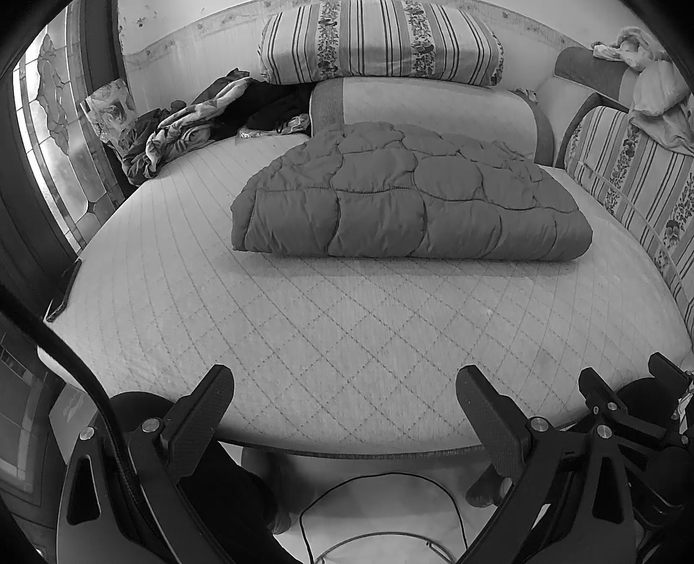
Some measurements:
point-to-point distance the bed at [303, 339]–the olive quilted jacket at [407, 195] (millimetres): 189
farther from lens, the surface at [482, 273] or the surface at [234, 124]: surface at [234, 124]
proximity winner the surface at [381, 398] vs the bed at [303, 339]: surface at [381, 398]
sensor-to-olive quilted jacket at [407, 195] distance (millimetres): 276
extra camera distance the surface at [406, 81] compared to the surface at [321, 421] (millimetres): 387
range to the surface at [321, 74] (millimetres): 622
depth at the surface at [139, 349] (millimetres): 250
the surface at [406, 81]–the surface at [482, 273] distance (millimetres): 667
